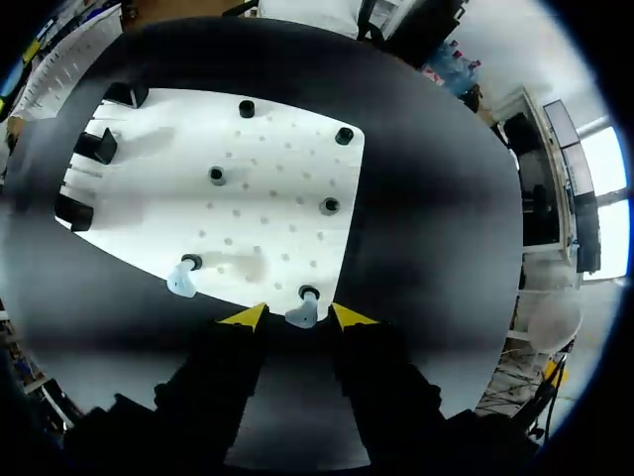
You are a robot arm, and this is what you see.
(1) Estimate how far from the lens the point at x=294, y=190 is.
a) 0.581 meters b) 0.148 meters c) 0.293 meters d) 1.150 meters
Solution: b
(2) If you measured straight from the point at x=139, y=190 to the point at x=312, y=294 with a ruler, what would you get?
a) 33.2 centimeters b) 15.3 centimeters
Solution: b
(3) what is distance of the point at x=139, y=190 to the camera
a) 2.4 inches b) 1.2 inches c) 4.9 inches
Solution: c
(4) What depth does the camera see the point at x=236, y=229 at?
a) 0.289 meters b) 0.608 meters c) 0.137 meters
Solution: c
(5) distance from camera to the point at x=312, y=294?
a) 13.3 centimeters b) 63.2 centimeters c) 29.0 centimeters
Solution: a
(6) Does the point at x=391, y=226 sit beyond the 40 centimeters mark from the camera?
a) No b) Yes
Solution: a
